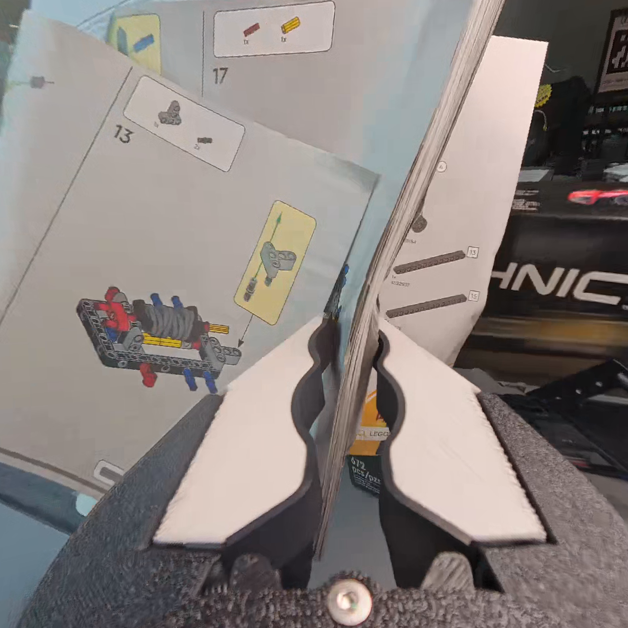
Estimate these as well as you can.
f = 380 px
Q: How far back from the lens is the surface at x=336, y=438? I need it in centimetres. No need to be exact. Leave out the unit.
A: 12
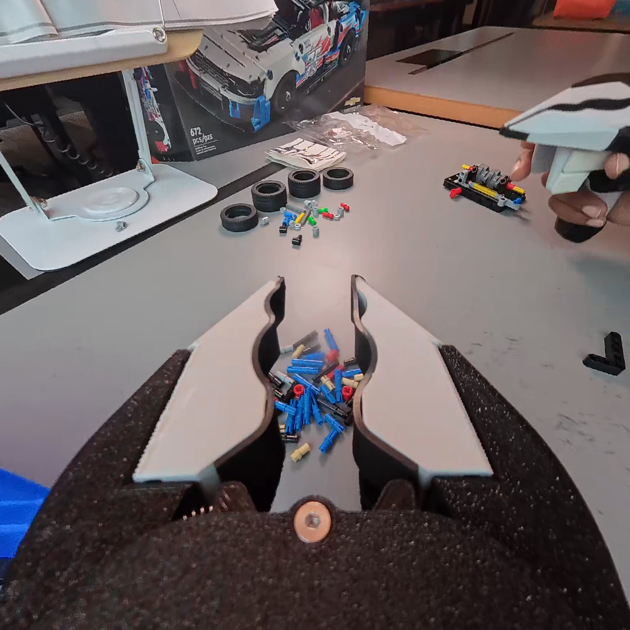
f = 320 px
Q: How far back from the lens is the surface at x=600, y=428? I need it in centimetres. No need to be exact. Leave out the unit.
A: 20
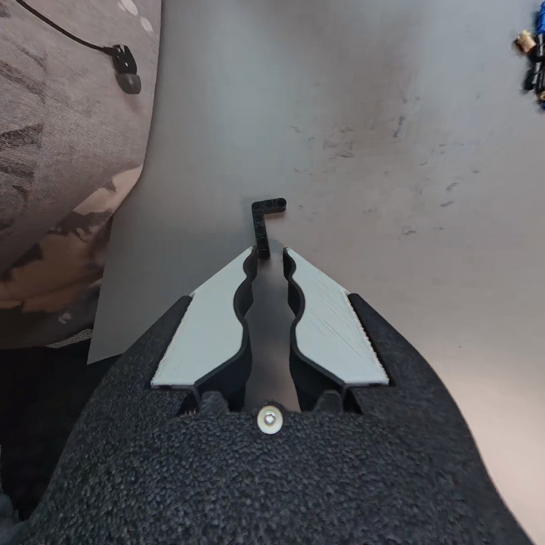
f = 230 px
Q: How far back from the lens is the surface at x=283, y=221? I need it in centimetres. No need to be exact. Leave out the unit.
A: 16
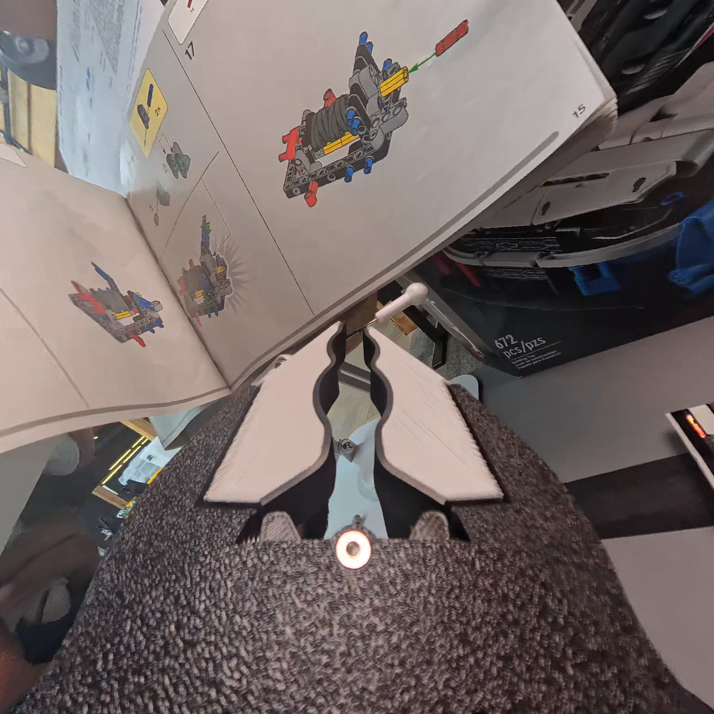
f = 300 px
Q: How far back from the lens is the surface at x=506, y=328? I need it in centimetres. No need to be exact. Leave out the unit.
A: 23
